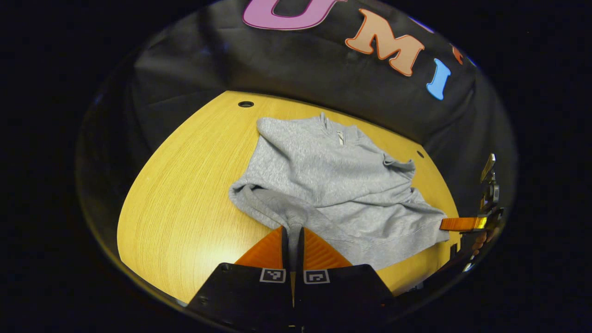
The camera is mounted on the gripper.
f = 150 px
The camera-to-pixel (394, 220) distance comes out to 0.229 m.
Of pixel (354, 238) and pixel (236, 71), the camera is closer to pixel (354, 238).
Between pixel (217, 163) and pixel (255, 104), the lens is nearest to pixel (217, 163).
